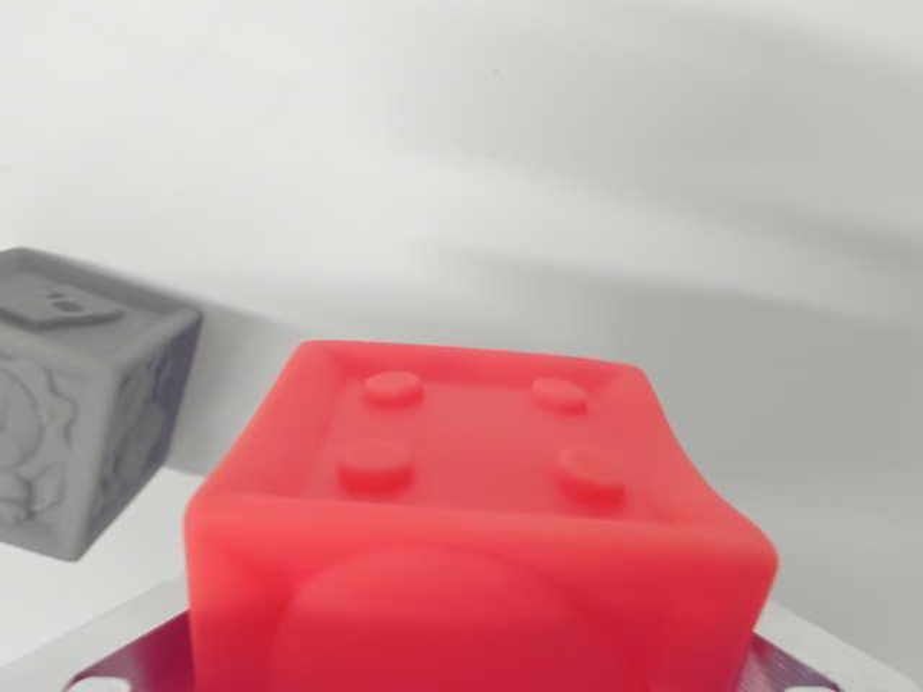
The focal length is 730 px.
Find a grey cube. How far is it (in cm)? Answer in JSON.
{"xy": [97, 346], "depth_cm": 17.2}
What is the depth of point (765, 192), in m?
0.203
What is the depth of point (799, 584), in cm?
23.7
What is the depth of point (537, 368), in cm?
10.9
